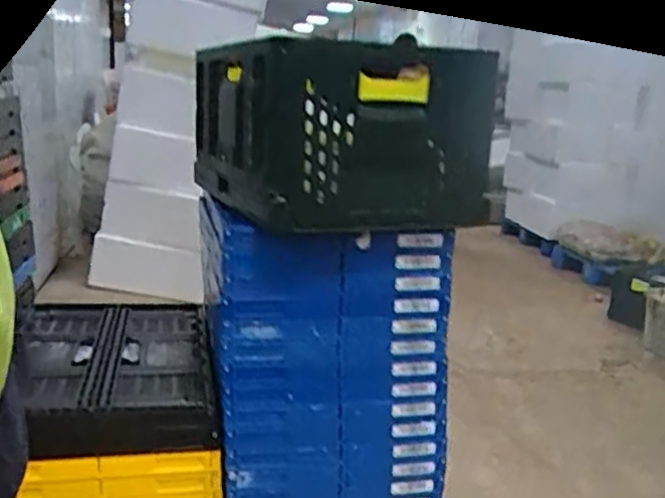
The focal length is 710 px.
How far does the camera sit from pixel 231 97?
1349 millimetres

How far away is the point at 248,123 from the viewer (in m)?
1.204

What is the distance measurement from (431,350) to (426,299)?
92 mm

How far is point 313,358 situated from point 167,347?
1.327 ft

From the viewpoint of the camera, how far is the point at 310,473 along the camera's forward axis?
1229 millimetres

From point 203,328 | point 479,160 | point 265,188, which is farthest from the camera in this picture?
point 203,328

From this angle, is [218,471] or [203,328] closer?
[218,471]

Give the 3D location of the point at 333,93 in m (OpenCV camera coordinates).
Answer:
(0.001, -0.236, 1.081)

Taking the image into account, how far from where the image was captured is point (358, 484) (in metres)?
1.254

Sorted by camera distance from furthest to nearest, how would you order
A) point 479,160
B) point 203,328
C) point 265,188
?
point 203,328 → point 479,160 → point 265,188

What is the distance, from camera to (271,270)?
3.742 feet

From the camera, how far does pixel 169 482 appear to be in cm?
119.7

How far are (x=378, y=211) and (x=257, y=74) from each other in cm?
29.6

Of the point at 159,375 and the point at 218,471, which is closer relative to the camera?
the point at 218,471

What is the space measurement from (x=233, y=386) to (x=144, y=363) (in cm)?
31.5

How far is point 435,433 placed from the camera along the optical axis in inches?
49.34

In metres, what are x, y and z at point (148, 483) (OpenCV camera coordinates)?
(-0.309, 0.393, 1.190)

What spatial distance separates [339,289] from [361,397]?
19.8 cm

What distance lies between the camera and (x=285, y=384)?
119.4 centimetres

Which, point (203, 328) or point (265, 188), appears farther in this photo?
point (203, 328)

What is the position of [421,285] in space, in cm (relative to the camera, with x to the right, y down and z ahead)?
(15.0, 6.2, 120.0)

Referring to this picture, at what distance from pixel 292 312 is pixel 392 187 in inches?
10.28

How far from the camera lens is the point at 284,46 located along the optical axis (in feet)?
3.467
